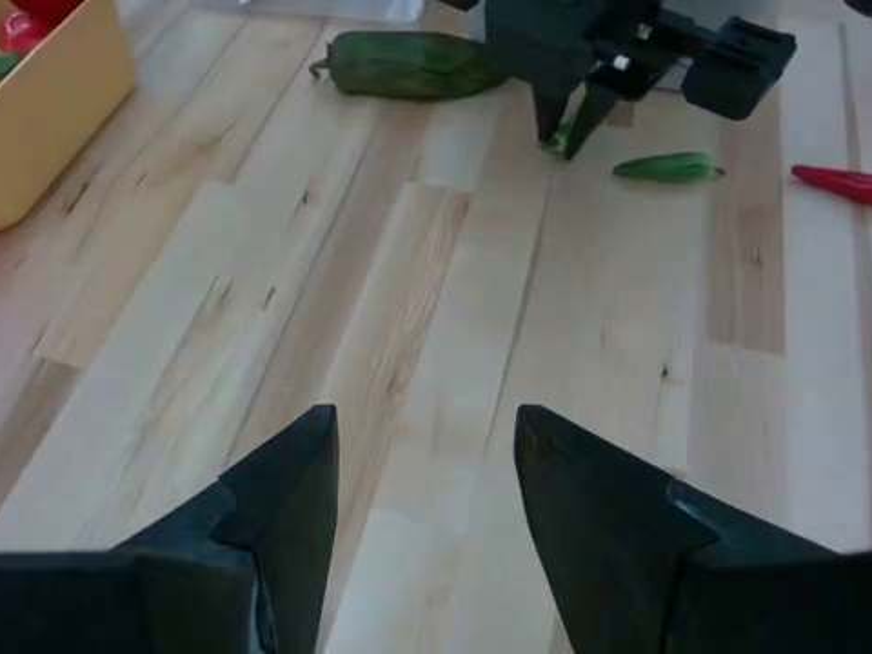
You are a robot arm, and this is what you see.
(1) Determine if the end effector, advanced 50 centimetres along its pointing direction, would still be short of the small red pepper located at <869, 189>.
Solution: No.
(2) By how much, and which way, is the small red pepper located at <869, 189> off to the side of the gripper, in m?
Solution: 0.270 metres to the right or so.
